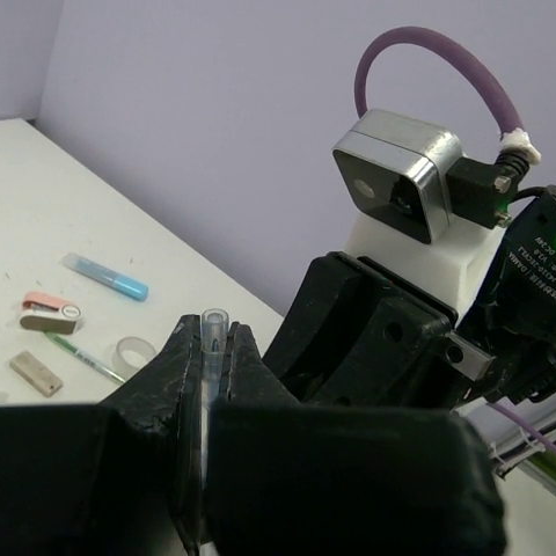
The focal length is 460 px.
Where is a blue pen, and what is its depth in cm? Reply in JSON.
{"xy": [105, 277], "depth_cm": 60.7}
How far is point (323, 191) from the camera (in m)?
0.69
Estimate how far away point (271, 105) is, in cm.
66.6
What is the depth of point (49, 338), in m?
0.51
